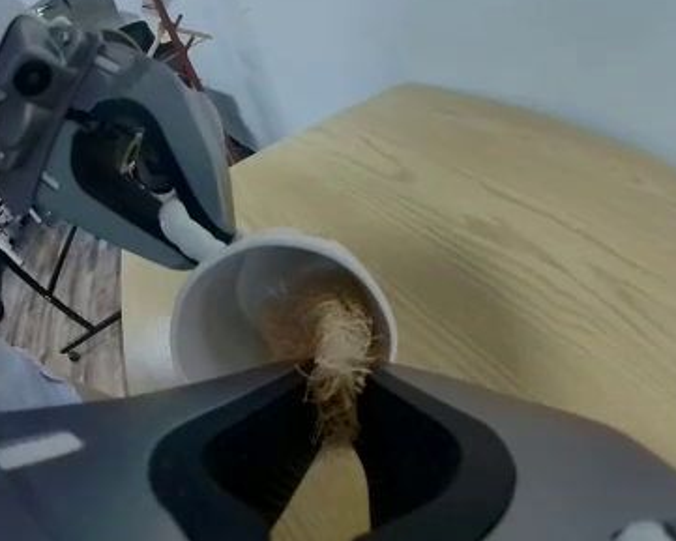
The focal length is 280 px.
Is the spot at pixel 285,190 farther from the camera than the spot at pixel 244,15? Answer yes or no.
No

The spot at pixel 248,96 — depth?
50.9 inches

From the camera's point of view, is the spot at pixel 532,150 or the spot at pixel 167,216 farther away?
The spot at pixel 532,150

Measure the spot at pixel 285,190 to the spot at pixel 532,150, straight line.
12.5 inches

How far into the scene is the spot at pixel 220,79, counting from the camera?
58.8 inches

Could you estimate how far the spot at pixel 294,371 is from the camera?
3.9 inches

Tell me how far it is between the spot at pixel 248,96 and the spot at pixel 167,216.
60.4 inches

